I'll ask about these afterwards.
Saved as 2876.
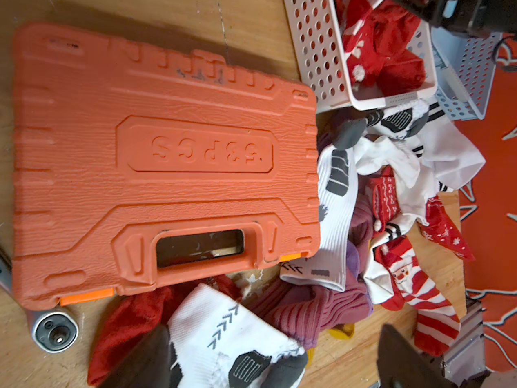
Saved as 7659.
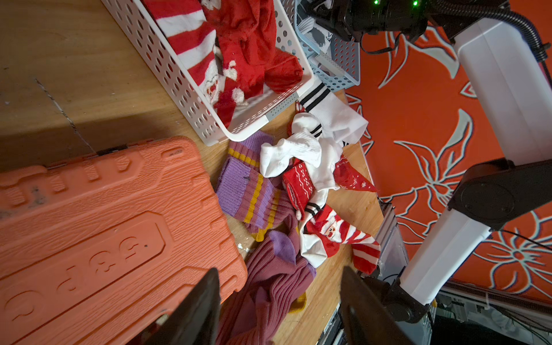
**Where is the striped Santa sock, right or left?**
left

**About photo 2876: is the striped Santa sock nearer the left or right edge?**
right

